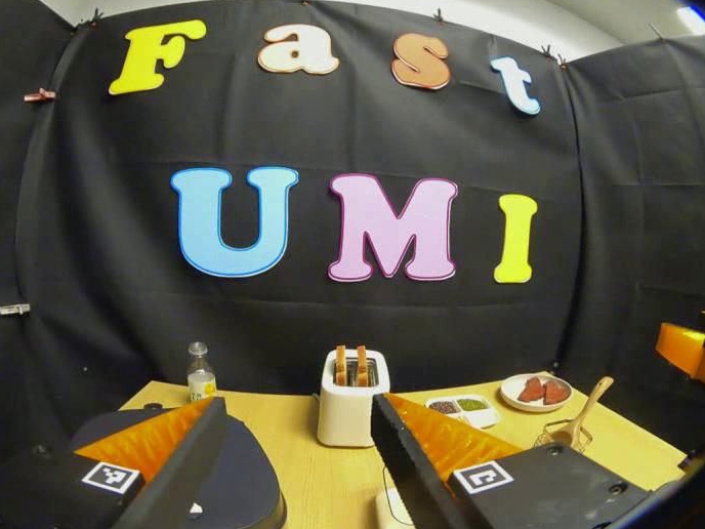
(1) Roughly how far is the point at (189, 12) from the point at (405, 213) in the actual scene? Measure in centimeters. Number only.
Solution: 107.6
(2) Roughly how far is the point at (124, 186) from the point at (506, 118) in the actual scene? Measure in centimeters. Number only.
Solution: 125.3
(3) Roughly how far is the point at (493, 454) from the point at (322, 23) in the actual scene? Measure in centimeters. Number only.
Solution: 121.1
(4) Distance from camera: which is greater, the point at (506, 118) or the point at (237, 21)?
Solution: point at (506, 118)
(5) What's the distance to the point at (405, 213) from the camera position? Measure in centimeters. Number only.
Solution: 89.7
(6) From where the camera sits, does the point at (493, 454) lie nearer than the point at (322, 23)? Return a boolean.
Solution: true
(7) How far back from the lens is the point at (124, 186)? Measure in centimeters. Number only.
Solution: 71.7
